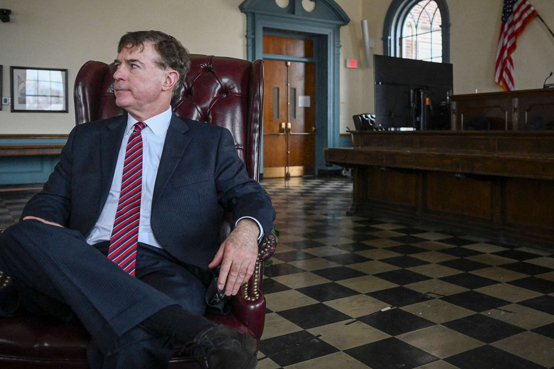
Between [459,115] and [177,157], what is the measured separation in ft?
20.5

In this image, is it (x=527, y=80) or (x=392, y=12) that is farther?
(x=392, y=12)

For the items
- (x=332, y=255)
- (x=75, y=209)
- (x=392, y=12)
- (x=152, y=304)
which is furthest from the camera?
(x=392, y=12)

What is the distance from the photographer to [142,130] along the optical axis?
1794 mm

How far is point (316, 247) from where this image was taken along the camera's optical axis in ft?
14.4

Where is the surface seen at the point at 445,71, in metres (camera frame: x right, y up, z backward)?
(1.84, 1.24, -5.95)

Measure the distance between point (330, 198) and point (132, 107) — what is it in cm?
571

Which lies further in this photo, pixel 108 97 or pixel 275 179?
pixel 275 179

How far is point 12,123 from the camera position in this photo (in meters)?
7.96

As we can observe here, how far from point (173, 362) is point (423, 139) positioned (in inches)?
171

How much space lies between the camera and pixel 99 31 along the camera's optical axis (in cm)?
836

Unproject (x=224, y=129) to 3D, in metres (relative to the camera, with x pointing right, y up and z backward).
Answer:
(-0.18, 0.19, -1.89)

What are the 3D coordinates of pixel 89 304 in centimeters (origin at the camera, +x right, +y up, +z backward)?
(-42, -27, -127)

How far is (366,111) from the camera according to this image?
35.6 feet

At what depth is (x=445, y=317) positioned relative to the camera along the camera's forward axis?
8.85 feet

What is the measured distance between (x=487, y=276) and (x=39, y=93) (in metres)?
6.91

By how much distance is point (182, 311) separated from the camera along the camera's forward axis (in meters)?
1.28

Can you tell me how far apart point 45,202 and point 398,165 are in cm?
380

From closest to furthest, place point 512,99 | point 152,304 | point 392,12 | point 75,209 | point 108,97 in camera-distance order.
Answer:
1. point 152,304
2. point 75,209
3. point 108,97
4. point 512,99
5. point 392,12

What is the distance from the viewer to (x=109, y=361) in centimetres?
124

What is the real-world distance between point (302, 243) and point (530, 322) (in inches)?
87.3

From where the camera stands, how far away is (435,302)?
2933mm

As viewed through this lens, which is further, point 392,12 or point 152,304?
point 392,12
